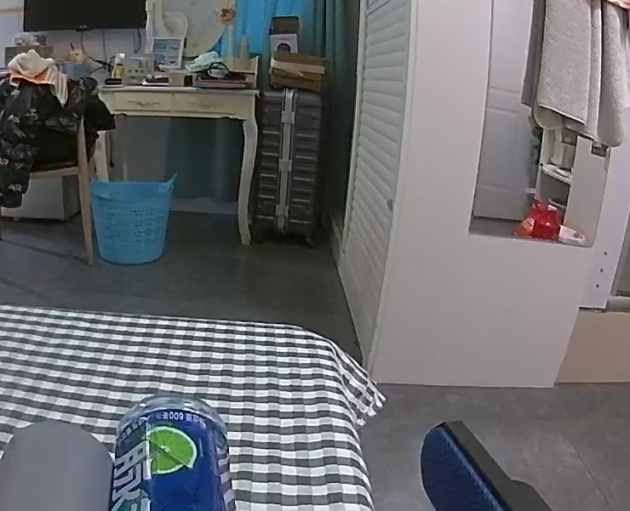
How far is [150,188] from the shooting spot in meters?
2.038

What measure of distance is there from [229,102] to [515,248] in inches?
58.29

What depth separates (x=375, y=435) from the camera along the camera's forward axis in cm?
121.5

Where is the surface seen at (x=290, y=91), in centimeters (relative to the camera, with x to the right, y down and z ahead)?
(-9.1, -73.4, 227.9)

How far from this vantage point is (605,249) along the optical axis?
137.8 cm

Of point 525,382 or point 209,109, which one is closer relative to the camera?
point 525,382

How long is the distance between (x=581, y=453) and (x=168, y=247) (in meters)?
1.829

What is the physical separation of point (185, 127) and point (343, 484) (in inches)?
99.95

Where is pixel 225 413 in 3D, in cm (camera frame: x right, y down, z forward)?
(-6.9, 12.7, 40.4)

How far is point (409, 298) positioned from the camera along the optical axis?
134.5 cm

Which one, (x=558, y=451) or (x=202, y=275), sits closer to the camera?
(x=558, y=451)

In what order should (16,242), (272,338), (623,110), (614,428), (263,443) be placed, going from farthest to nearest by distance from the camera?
(16,242) → (614,428) → (623,110) → (272,338) → (263,443)

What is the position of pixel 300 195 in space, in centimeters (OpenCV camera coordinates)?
(-6.2, -27.5, 243.2)

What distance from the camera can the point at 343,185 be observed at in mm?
2452

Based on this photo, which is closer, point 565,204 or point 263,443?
point 263,443

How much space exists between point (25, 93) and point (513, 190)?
1.547 metres

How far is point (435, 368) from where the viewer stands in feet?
4.694

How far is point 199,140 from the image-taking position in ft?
8.761

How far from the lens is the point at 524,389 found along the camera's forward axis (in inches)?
58.03

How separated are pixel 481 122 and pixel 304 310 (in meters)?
0.929

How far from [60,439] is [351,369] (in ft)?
1.088

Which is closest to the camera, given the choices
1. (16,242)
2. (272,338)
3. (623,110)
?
(272,338)

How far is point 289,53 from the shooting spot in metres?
2.309
